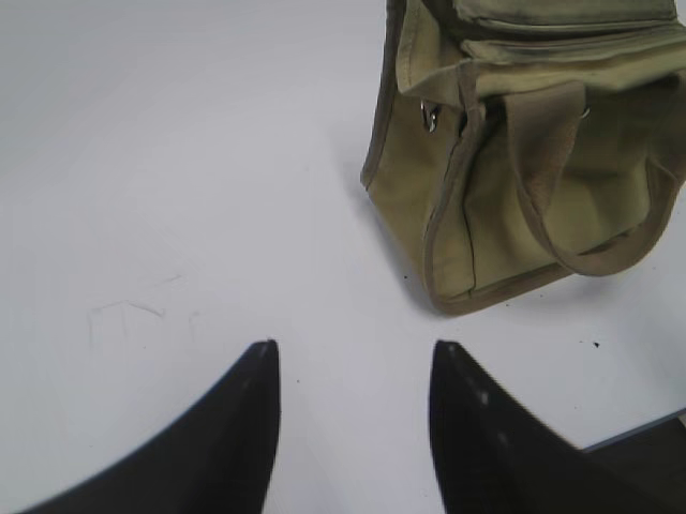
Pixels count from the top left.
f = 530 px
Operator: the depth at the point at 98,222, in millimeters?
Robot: 472mm
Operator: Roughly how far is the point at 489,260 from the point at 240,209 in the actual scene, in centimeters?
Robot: 22.6cm
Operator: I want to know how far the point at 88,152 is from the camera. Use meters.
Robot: 0.540m
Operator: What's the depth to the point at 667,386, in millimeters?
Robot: 345mm
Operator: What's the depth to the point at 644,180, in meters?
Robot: 0.375m
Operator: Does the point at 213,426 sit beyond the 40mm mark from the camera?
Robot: Yes
